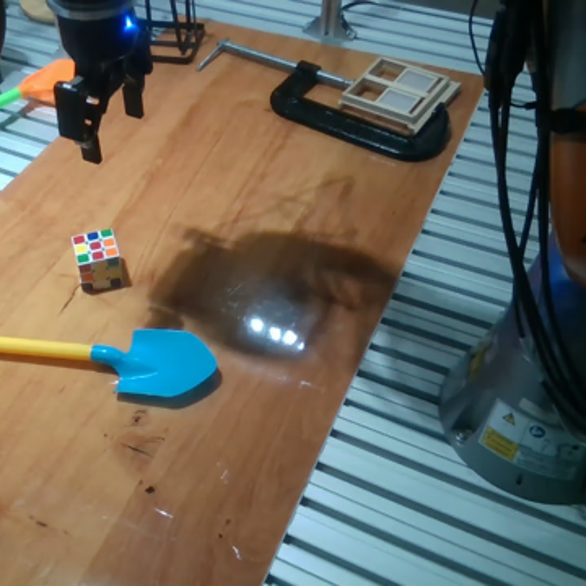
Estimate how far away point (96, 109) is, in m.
0.760
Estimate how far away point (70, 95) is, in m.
0.722
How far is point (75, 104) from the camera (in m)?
0.726
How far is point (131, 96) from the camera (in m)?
0.843
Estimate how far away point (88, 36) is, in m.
0.705
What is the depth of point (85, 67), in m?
0.731
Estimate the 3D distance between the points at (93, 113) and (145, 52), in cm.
10.4
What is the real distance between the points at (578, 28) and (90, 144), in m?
0.471
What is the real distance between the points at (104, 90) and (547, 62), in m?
0.419
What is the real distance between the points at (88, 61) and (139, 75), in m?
0.090
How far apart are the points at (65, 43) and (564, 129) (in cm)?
46.0
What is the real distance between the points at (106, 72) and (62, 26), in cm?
6.2
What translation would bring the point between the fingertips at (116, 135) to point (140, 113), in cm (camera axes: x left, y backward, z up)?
-2.5, -1.9, 3.0
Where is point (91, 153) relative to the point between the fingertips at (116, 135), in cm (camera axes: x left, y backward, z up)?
1.9, 4.7, -2.9
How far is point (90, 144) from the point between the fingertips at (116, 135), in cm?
6.3
